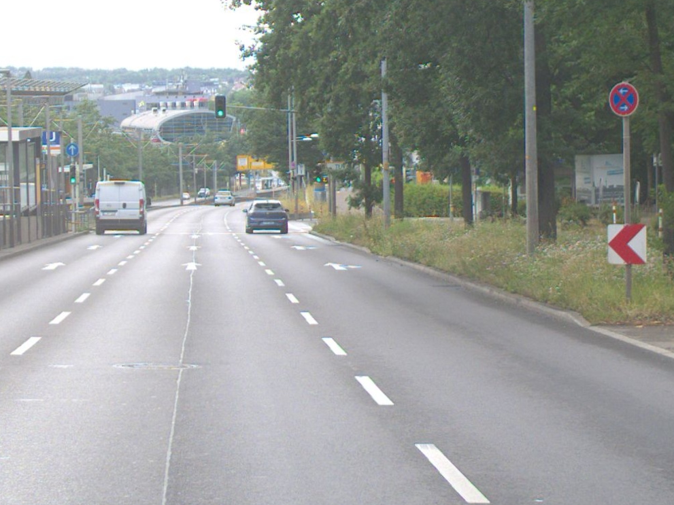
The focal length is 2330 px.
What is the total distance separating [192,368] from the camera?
21373 millimetres

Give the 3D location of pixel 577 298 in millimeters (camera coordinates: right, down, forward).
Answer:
(3275, 620, 32022)

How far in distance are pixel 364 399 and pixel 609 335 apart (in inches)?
348

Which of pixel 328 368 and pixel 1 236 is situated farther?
pixel 1 236

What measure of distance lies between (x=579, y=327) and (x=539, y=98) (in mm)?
13613

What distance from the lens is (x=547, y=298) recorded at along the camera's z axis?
111 feet

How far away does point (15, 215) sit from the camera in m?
61.0

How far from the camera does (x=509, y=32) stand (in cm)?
4186

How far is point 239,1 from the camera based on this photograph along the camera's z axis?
241 feet

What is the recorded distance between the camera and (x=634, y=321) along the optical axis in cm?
2910

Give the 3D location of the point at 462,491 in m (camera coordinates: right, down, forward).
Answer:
(0.67, 1.27, 12.60)

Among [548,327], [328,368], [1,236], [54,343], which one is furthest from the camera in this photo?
[1,236]

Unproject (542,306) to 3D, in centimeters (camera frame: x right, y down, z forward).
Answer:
(291, 76, 3329)

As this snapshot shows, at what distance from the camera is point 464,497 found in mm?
12296

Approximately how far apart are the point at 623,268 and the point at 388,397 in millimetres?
13714

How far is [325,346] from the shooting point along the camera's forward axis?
25286mm

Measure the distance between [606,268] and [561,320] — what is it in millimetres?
1216

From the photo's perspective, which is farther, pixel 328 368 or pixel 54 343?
pixel 54 343

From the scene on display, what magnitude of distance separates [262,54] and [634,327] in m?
46.7

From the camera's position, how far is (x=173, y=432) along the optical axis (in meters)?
15.7

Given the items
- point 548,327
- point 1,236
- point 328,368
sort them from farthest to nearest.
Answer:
point 1,236, point 548,327, point 328,368

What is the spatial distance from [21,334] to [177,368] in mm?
5568
